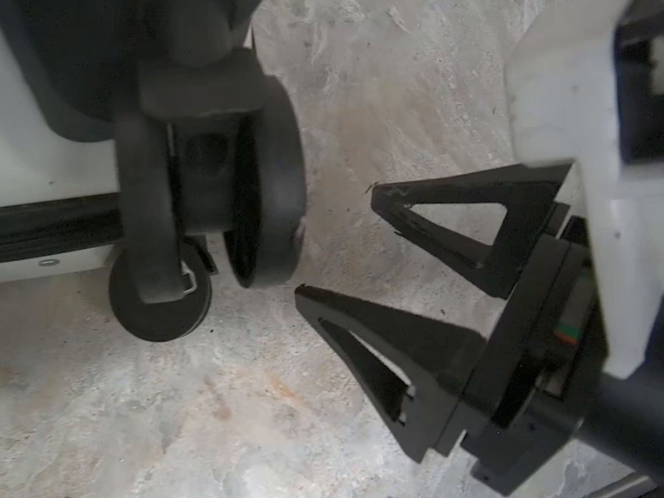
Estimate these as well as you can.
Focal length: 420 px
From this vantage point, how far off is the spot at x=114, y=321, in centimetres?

Around 24.1 centimeters

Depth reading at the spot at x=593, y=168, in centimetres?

Around 11.3 centimeters

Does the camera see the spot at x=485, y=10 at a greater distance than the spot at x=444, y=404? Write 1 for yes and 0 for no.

1

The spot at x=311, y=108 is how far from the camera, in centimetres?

Around 32.5 centimeters

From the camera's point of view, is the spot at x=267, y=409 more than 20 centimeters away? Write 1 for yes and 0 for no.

1

